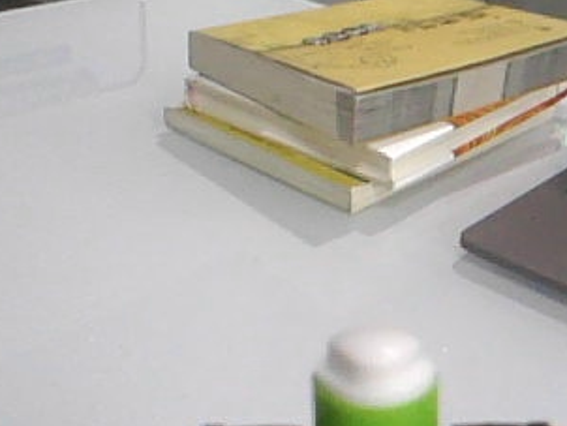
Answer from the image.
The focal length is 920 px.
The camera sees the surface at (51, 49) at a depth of 70 centimetres.
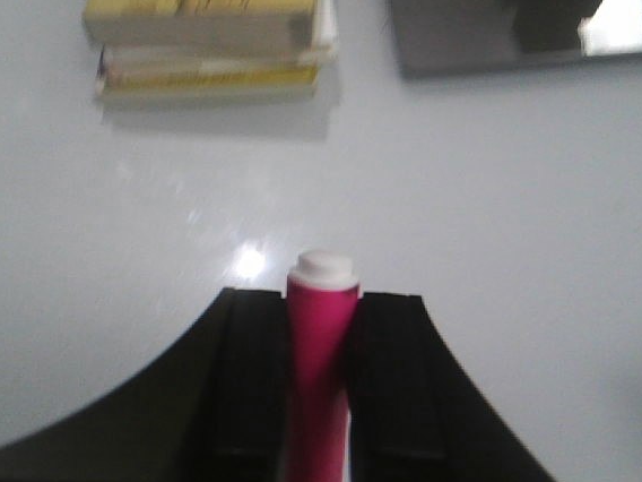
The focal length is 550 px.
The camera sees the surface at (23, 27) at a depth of 43 centimetres.
